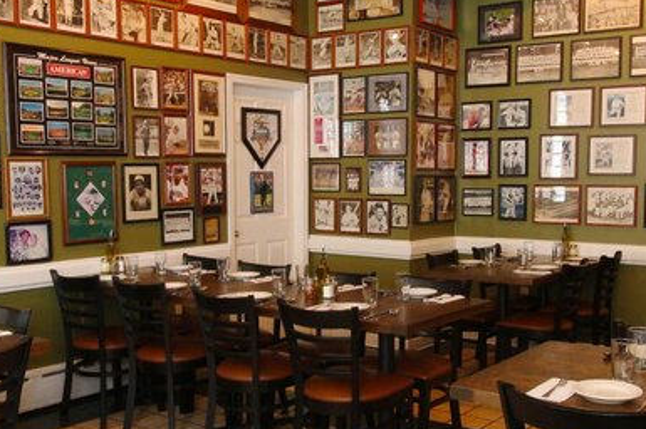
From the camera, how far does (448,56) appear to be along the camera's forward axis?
770cm

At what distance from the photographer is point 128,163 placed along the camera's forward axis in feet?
20.1

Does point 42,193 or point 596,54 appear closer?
point 42,193

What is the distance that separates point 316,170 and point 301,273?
8.62 feet

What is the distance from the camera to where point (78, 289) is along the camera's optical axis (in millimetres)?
5072

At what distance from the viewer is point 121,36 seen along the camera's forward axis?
19.8 ft

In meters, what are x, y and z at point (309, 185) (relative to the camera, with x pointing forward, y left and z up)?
(7.81, 0.12, 0.26)

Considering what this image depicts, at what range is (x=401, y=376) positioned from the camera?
4350 millimetres

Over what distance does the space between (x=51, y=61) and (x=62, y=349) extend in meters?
1.86

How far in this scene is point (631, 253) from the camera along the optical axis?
7.04m

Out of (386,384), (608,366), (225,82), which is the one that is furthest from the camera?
(225,82)

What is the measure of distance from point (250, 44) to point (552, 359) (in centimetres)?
456

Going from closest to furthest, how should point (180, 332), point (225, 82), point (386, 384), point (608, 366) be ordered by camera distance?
point (608, 366)
point (386, 384)
point (180, 332)
point (225, 82)

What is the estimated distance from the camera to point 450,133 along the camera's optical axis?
781cm

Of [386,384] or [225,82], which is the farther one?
[225,82]

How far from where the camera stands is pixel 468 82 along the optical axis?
7.85 metres

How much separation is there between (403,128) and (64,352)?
3.30 m

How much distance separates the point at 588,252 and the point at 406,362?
3.20 m

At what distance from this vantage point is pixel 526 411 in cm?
232

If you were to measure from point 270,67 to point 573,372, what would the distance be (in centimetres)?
486

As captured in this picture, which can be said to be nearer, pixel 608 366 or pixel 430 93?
pixel 608 366

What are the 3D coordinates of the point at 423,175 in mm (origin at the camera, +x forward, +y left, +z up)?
(7398, -854, 326)

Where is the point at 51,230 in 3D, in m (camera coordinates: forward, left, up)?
(5.62, 1.78, -0.11)
